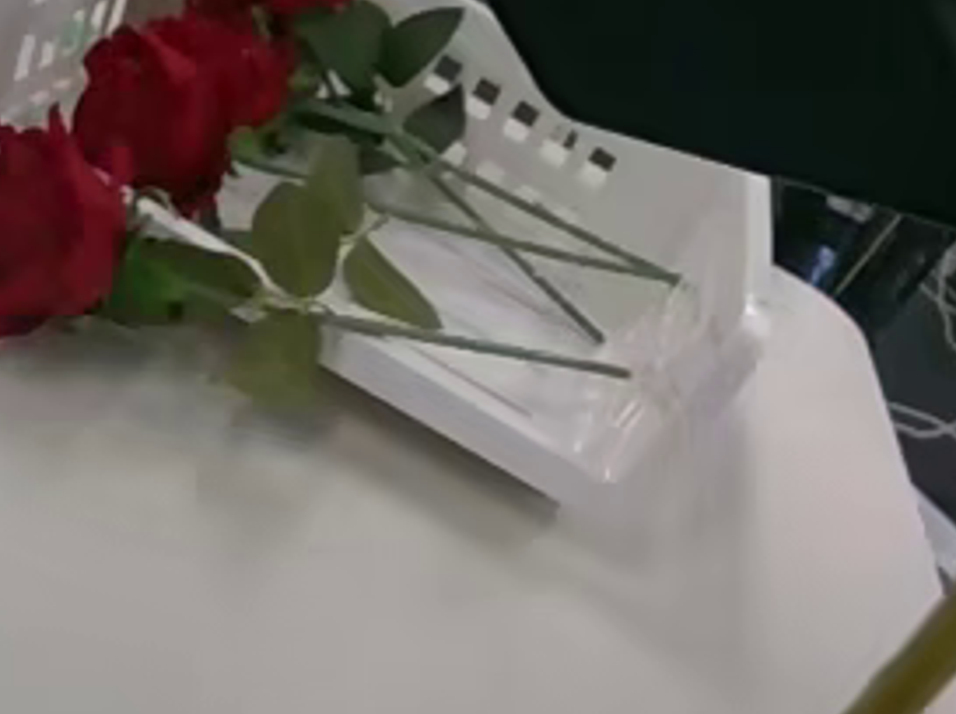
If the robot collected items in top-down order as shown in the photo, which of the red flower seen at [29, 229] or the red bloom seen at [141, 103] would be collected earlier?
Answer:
The red bloom
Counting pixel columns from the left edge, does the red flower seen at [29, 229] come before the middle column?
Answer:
Yes
